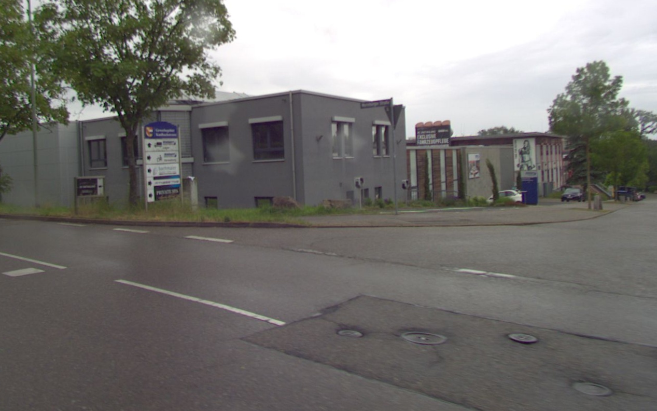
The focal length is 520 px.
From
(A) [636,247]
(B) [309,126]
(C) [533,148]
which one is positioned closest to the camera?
(A) [636,247]

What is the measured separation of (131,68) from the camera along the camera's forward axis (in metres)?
13.1

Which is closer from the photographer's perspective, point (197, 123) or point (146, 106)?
point (146, 106)

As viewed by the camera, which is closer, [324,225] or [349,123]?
[324,225]

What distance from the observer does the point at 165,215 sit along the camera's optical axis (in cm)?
1480

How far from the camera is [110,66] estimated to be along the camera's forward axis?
44.6ft

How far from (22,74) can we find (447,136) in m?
59.6

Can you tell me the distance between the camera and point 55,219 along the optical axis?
1558 centimetres

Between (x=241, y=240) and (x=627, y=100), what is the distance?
25645 mm

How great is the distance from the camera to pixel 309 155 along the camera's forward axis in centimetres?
2472

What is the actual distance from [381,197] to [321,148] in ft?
24.7

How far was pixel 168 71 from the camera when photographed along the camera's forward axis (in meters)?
15.7

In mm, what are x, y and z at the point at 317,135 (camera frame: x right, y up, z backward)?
(-575, 3304, -25178)

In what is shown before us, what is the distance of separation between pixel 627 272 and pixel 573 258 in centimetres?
101

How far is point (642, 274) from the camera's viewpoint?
7.40m

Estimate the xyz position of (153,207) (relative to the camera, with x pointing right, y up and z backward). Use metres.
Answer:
(-5.17, -0.09, -14.85)

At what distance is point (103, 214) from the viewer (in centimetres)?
1531

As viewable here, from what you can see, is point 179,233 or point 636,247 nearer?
point 636,247

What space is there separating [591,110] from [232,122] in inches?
760

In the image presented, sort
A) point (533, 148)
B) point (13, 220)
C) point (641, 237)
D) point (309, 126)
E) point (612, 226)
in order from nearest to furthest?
point (641, 237), point (612, 226), point (13, 220), point (309, 126), point (533, 148)

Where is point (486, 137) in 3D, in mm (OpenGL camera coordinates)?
(20600, 8811, -70477)

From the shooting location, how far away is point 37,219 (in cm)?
1607

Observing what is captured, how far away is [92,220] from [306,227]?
6608 millimetres
